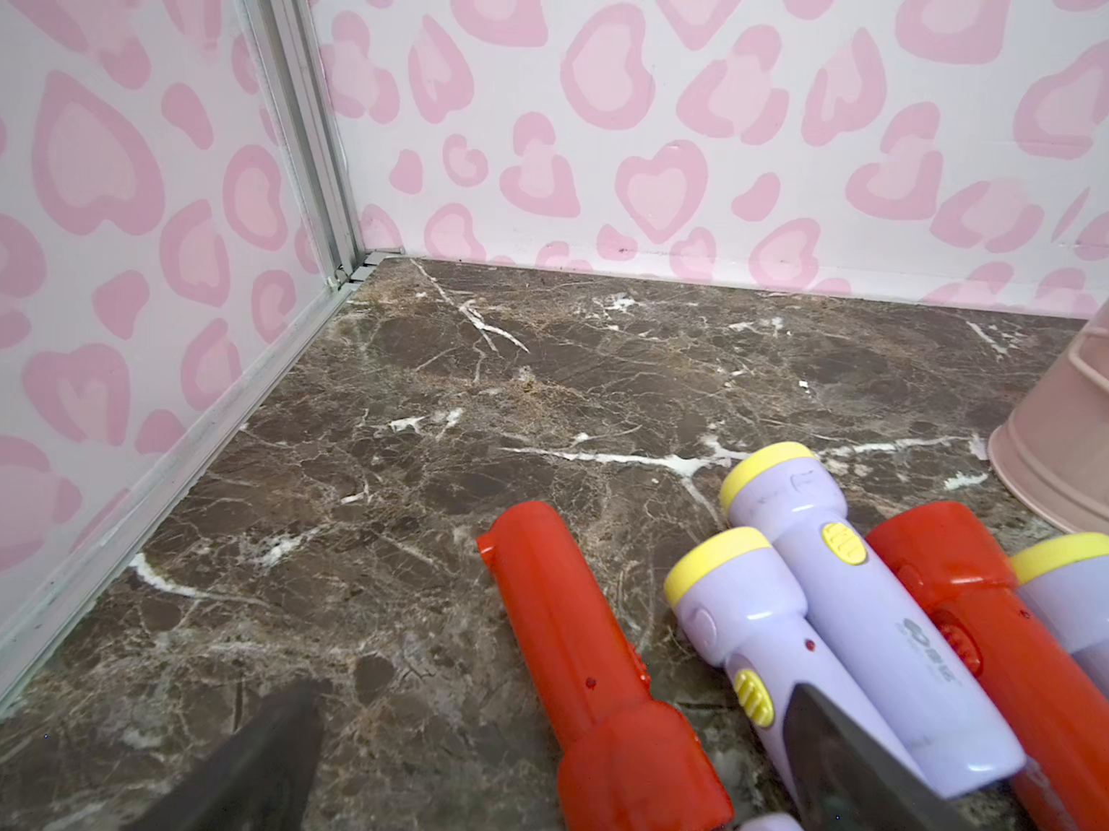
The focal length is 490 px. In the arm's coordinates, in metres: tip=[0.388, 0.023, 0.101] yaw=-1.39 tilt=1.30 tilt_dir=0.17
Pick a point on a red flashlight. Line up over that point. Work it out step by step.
Red flashlight: at (644, 801)
Where the gripper would land: (546, 821)
Error right in the picture ≈ 0.025 m
Error up in the picture ≈ -0.004 m
Picture right, in the arm's axes = (cos(yaw), sin(yaw)) = (cos(-1.39), sin(-1.39)) = (0.180, -0.984)
Picture up, in the arm's axes = (-sin(yaw), cos(yaw)) = (0.984, 0.180)
Move = error right × picture right + error up × picture up = 0.025 × (0.180, -0.984) + (-0.004) × (0.984, 0.180) = (0.001, -0.025) m
Goal = tip + move = (0.388, 0.023) + (0.001, -0.025) = (0.389, -0.002) m
Length of the move = √(0.001² + (-0.025)²) = 0.025 m
Lined up before moving (within 0.02 m)? 0.025 ≥ 0.02, so no
